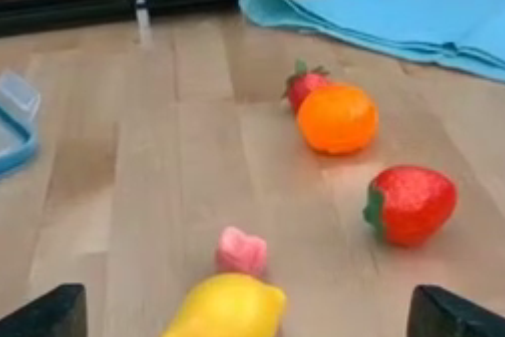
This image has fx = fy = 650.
Scanning sideways across the image, starting from which edge, right or left, would the orange toy fruit at pixel <335, 113> turn up later?
[A] right [B] left
=> [B]
Which vertical edge of the frame is the closest one to the orange toy fruit at pixel <335, 113>, left or right?
[A] right [B] left
=> [A]
